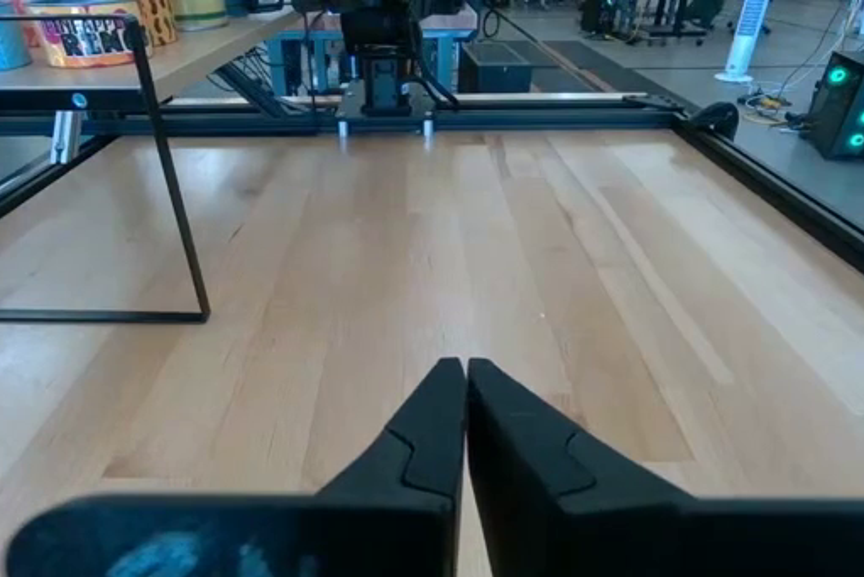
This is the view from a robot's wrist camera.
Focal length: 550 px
[request] Project the fingertip-to-can at (83, 43) vector onto the approach axis: how long is it?
[reply] 252mm
[request] How far left/right must the TCP travel to sit in line with the can at (83, 43)?
[reply] Left: 202mm
